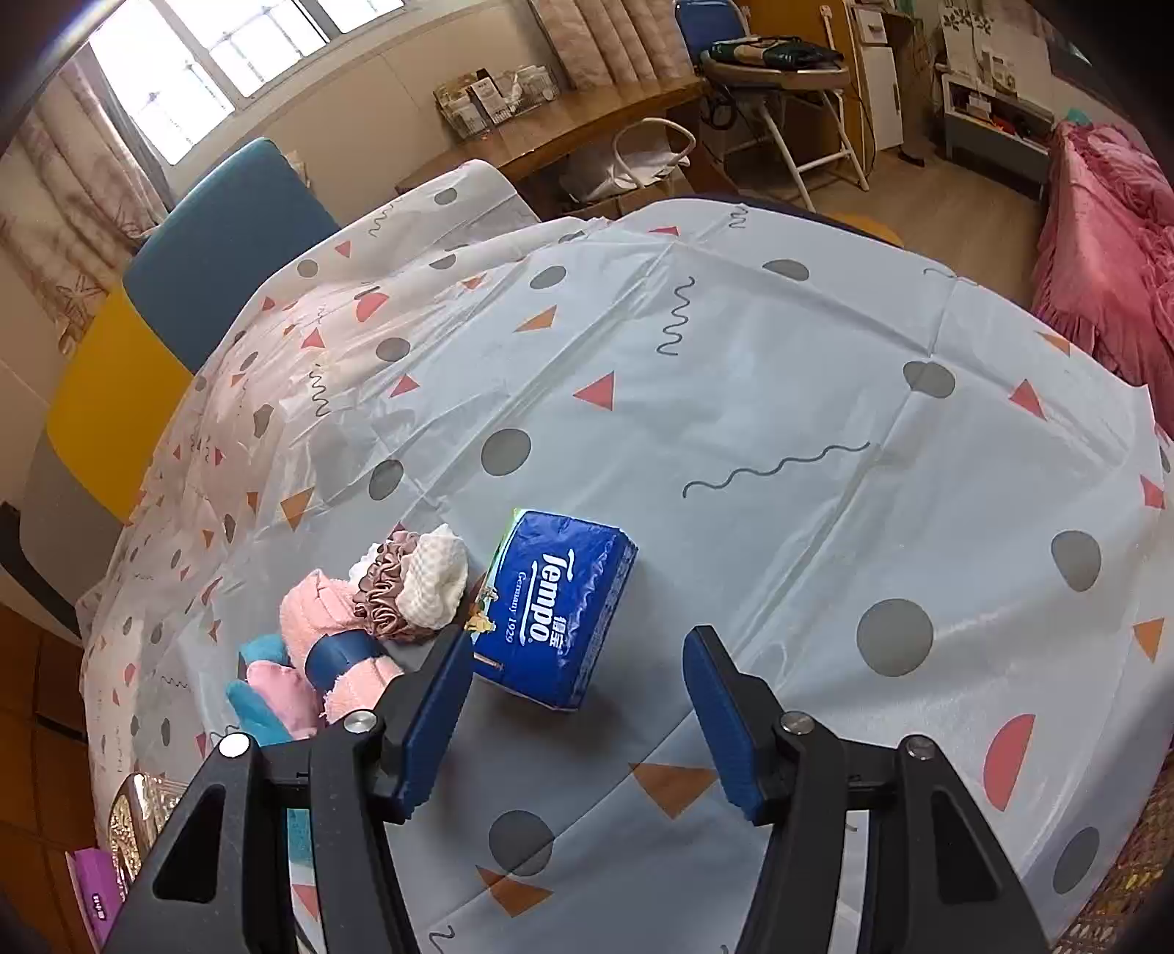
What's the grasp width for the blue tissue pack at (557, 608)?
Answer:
Around 5.4 centimetres
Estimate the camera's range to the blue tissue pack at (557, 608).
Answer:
Around 16.6 centimetres
